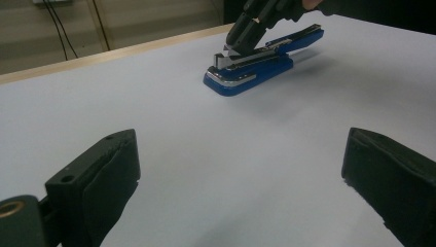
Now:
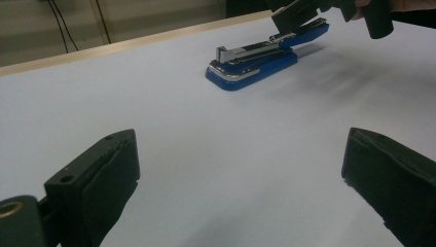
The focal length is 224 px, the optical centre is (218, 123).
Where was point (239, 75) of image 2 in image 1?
[236, 81]
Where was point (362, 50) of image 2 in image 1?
[356, 56]
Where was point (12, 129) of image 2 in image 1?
[13, 135]
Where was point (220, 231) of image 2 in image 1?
[218, 233]
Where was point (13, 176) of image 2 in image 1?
[15, 181]
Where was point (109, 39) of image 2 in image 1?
[108, 46]
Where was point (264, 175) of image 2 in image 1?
[261, 178]
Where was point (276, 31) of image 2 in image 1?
[272, 37]
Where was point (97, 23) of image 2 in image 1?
[96, 30]
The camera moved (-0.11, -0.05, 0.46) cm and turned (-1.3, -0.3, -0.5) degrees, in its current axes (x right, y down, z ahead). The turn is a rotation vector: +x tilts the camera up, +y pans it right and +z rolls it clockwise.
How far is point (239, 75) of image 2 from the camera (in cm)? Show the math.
In image 1: (236, 81)
Lens distortion: small
Corrected for the turn = (236, 81) rotated by (1.3, 0.3, 0.5) degrees = (238, 76)
Parallax in x = 238 - 239 = -1 px, too small to triangulate
Depth by eye ~ 26.0 cm
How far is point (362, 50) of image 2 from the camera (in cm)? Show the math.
In image 1: (356, 56)
Lens distortion: small
Corrected for the turn = (356, 56) rotated by (1.3, 0.3, 0.5) degrees = (359, 51)
Parallax in x = 359 - 362 = -3 px, too small to triangulate
Depth by eye ~ 35.4 cm
